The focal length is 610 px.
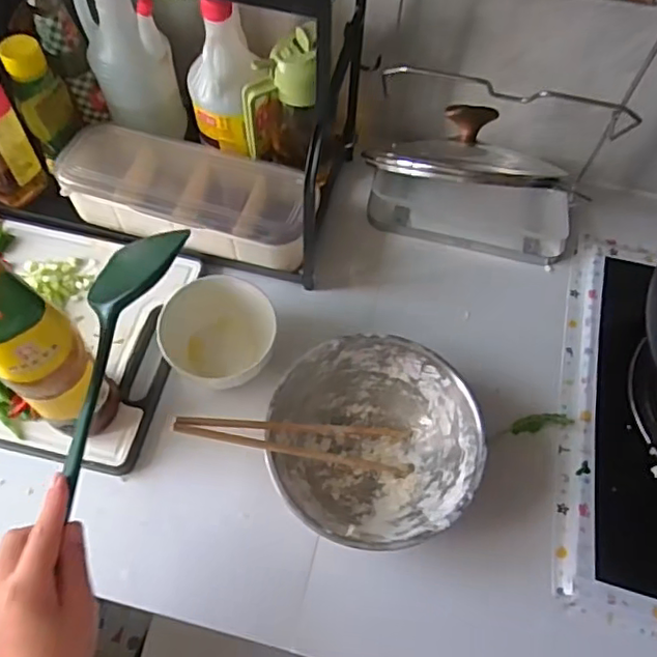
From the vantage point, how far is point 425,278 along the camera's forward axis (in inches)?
28.80

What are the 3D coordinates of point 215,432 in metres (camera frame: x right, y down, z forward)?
(-0.097, 0.089, 0.518)

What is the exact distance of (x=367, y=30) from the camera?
2.159 ft

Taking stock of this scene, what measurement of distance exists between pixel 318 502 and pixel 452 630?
0.552ft

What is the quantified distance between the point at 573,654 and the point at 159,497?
404mm

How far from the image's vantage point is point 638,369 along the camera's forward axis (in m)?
0.658

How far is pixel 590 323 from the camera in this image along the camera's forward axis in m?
0.698

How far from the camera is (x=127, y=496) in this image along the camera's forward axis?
58.3 centimetres

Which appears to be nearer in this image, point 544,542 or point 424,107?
point 544,542

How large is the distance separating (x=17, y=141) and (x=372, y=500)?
558 mm

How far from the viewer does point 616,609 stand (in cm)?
55.1

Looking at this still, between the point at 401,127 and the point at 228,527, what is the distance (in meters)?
0.545

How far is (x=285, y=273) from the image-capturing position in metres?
0.704

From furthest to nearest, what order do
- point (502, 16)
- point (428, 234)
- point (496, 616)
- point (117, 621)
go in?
1. point (117, 621)
2. point (428, 234)
3. point (502, 16)
4. point (496, 616)

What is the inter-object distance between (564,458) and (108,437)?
17.95 inches

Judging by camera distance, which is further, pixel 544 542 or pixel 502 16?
pixel 502 16

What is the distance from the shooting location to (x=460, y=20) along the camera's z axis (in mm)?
662

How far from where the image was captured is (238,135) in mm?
704

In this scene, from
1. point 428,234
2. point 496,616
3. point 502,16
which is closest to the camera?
point 496,616

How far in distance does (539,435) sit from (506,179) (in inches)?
10.59

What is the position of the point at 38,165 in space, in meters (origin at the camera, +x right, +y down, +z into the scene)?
(-0.354, -0.200, 0.745)

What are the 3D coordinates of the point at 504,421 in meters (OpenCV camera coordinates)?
(0.182, 0.096, 0.632)
